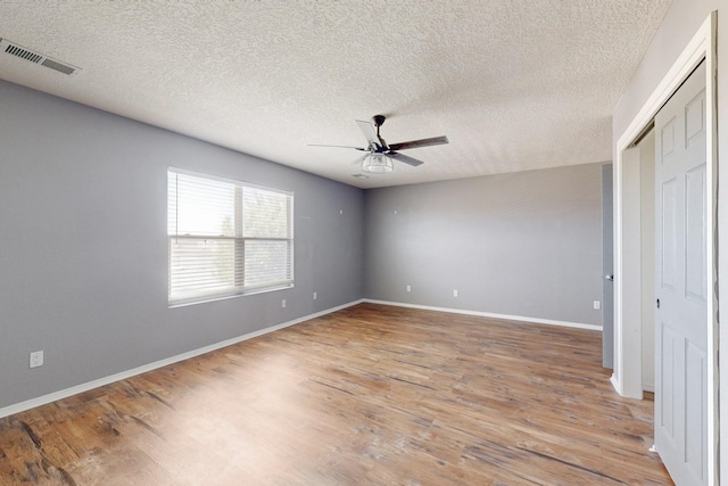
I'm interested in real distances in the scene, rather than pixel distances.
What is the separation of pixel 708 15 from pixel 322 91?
213cm

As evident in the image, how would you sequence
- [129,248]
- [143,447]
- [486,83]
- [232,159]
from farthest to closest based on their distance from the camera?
[232,159], [129,248], [486,83], [143,447]

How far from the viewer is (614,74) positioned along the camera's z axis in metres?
2.15

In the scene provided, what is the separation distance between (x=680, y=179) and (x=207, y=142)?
13.8 ft

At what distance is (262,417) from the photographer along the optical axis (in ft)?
7.29

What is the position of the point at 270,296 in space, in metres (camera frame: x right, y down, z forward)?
(-1.43, 0.82, 4.43)

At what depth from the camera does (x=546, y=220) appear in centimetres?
482

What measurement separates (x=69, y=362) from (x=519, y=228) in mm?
5953

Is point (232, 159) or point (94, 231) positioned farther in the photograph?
point (232, 159)

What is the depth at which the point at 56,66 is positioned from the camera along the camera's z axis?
6.69 ft

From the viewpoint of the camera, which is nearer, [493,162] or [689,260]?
[689,260]

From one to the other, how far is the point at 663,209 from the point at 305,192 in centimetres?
446

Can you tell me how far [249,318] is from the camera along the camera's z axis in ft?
13.5

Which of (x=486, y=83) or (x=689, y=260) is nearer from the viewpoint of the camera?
(x=689, y=260)

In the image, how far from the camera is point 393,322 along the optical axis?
4934 mm

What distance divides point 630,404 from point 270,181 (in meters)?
4.72

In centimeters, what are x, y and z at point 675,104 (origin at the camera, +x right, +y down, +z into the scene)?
(160, -71, 149)

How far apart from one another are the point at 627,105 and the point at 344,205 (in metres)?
4.52

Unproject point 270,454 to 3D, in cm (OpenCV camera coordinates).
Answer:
(-59, 132, 181)

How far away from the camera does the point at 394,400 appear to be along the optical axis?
8.07 ft

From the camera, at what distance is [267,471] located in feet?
5.49

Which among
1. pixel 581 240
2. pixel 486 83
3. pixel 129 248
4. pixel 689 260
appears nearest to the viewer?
pixel 689 260

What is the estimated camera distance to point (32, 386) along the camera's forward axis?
2.33 metres
